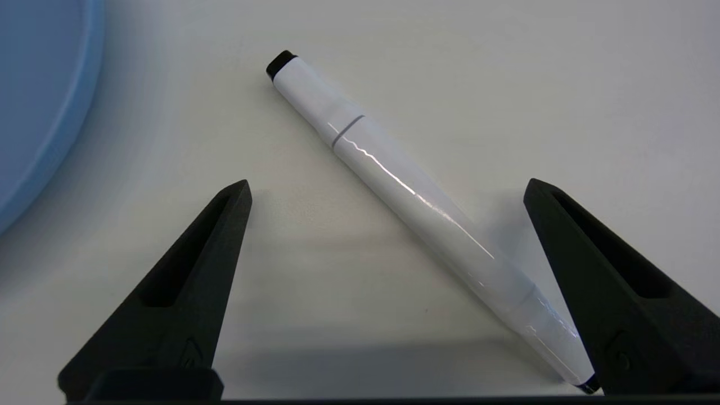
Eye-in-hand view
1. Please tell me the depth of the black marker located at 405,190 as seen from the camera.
0.119 meters
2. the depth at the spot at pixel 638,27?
0.140 meters
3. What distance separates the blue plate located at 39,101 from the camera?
0.130 meters
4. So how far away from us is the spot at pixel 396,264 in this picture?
0.127 meters
